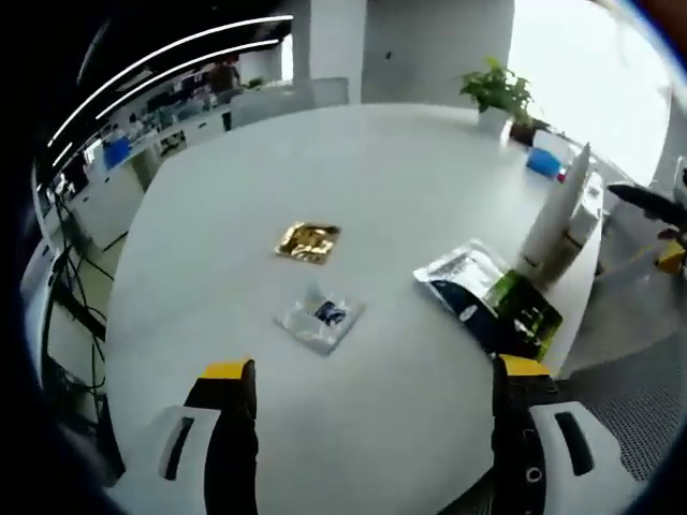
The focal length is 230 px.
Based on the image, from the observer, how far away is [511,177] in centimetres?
43.5

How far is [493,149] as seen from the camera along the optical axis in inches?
22.78

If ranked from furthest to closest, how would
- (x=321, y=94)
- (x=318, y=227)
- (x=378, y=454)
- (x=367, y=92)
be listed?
(x=367, y=92) > (x=321, y=94) > (x=318, y=227) > (x=378, y=454)

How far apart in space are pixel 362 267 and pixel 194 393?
7.55 inches

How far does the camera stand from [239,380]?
0.07 m

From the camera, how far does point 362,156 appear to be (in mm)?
437

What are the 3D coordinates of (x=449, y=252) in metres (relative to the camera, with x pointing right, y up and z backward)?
(0.096, 0.013, -0.254)

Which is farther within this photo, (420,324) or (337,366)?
(420,324)

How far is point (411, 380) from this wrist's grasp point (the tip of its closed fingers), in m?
0.07

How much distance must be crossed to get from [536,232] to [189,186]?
626mm

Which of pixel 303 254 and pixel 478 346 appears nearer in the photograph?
pixel 478 346

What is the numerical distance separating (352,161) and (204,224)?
0.29 metres

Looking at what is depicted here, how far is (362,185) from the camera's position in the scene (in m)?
0.35

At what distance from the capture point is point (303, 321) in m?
0.19

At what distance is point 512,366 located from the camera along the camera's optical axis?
8.1cm

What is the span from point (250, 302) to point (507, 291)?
0.879 ft

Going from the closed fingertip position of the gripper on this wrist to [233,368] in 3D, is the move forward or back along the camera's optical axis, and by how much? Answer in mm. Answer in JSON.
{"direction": "back", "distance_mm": 41}

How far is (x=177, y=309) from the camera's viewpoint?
0.603 feet

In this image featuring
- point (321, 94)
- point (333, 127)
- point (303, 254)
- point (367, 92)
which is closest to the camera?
point (303, 254)

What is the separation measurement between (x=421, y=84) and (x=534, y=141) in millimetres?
2352

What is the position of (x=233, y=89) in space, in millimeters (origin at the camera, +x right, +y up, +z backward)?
(-1952, 2549, -2158)

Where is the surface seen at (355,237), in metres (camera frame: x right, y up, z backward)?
(-0.013, 0.030, -0.265)

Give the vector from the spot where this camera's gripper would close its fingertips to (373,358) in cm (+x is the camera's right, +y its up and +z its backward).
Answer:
(0.8, -2.6, -4.7)

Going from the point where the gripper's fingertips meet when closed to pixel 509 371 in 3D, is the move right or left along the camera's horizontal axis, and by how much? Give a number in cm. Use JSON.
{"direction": "right", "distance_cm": 6.5}

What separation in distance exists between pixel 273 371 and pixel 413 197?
29.3 centimetres

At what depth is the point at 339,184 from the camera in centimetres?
35.2

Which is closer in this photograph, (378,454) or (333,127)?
(378,454)
